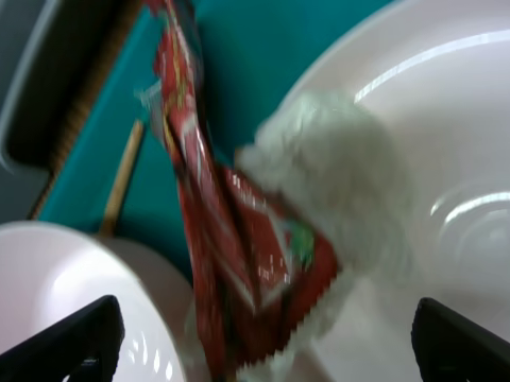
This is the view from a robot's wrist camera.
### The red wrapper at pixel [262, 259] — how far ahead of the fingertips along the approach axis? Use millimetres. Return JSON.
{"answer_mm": 9}

